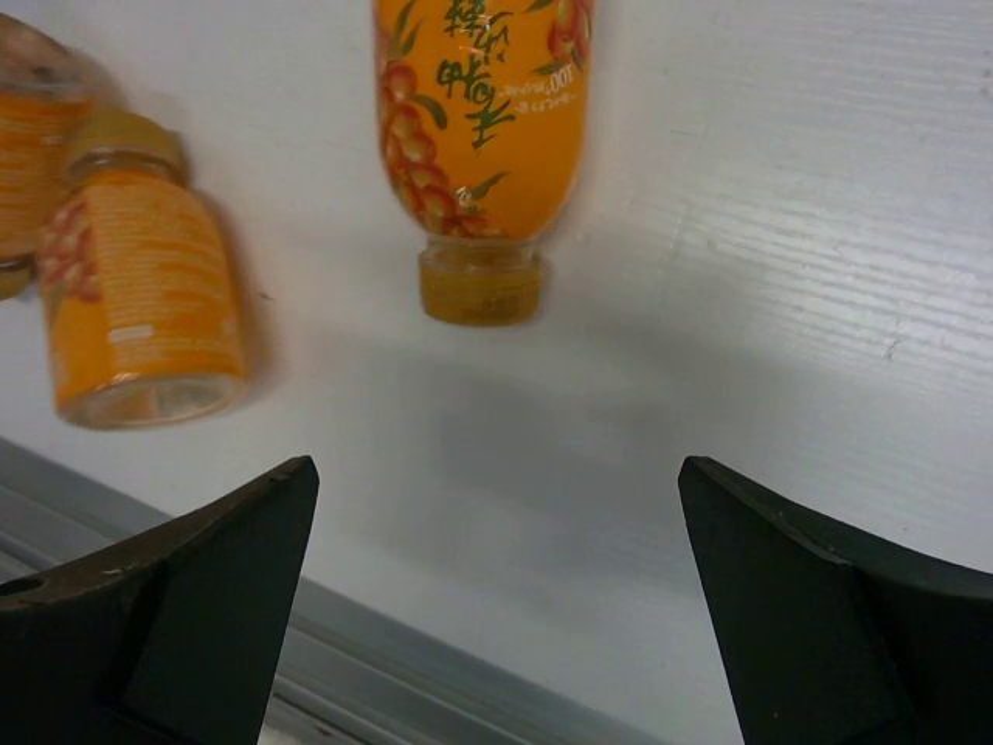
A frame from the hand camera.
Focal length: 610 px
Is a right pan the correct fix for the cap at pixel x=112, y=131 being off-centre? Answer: no
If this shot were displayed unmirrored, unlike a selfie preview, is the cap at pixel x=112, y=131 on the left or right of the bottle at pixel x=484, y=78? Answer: left
